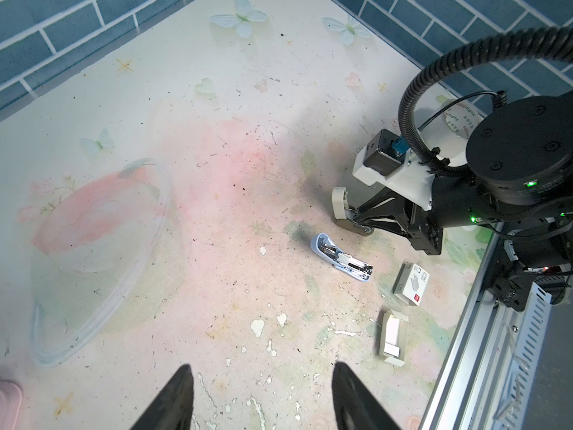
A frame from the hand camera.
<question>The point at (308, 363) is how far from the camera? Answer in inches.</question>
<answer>The camera is 12.4 in from the point at (308, 363).</answer>
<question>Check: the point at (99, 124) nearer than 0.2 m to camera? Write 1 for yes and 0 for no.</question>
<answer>0</answer>
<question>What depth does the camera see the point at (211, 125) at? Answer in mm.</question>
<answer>404 mm or so.</answer>
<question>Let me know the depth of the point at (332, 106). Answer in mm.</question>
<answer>It's about 489 mm away.</answer>
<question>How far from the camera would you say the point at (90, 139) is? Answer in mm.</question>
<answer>It's 341 mm away.</answer>
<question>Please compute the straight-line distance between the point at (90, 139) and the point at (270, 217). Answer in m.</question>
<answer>~0.293 m</answer>
